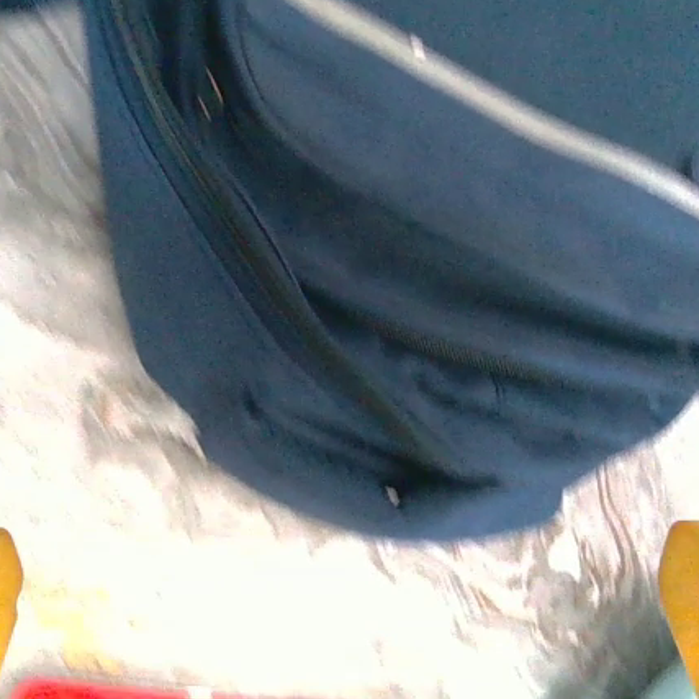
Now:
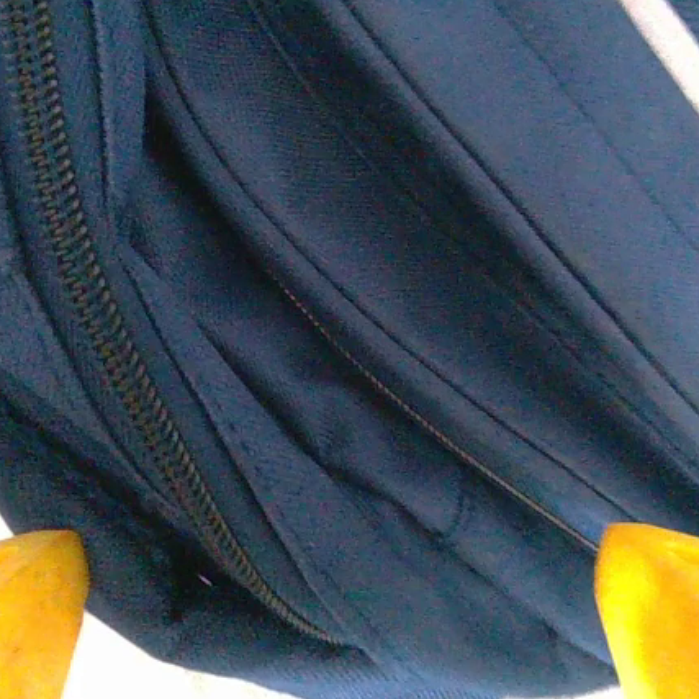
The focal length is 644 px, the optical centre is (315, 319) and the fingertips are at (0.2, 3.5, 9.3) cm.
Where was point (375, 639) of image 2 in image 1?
[494, 469]
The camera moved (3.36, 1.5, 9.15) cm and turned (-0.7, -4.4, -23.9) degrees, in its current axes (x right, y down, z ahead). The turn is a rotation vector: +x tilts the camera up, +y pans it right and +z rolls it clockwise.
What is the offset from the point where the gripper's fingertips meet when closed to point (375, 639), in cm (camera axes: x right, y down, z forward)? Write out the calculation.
In image 1: (494, 469)
Lens distortion: small
Without the rotation = (494, 469) rotated by (0.7, 4.4, 23.9) degrees = (470, 535)
Shift in y = 535 - 639 = -104 px
Pixels from centre = 535 - 319 = 216 px
Depth = (focal length * move down - pixels from centre * move ahead) / shift = (644 * 1.5 - 216 * 9.15) / (-104) = (966 - 1976.4) / (-104) = -1010.4 / (-104) = 9.7 cm
Right of the camera = (x - centre x) * depth / focal length = (375 - 315) * 9.7 / 644 = 0.9 cm
Down from the camera = (y - centre y) * depth / focal length = (639 - 319) * 9.7 / 644 = 4.8 cm
Offset = (right, down, depth) - fingertips = (0.9, 4.8, 9.7) - (0.2, 3.5, 9.3) = (0.7, 1.3, 0.4) cm
Would the fingertips close on that exact spot? maybe
